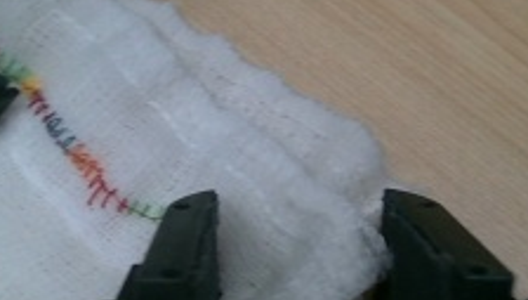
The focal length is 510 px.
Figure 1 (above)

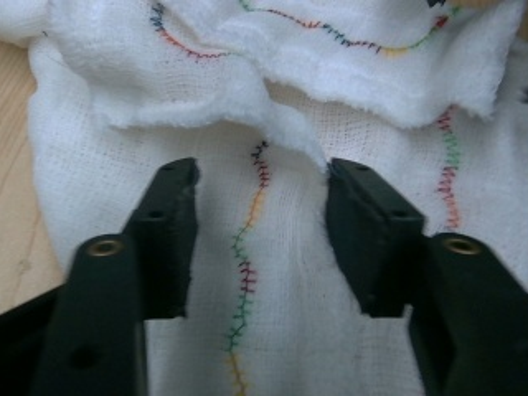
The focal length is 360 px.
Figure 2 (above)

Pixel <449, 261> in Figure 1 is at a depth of 68 mm.
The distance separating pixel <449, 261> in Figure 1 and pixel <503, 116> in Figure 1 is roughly 71 mm.
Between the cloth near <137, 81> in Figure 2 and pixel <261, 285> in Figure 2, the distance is 63 mm.
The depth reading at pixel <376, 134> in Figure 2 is 109 mm.
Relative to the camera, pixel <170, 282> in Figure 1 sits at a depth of 64 mm.
